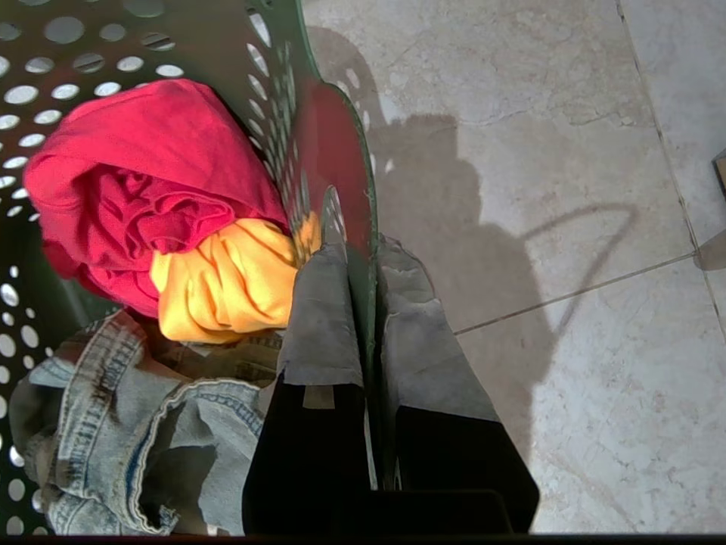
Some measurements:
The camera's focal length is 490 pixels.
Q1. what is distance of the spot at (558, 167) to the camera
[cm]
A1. 53.8

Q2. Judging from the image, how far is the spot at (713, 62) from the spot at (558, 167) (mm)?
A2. 191

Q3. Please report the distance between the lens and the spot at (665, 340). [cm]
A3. 54.2

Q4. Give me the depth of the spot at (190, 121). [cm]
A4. 24.0

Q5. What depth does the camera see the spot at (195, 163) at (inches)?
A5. 9.7

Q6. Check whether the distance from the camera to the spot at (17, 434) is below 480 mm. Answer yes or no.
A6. Yes.

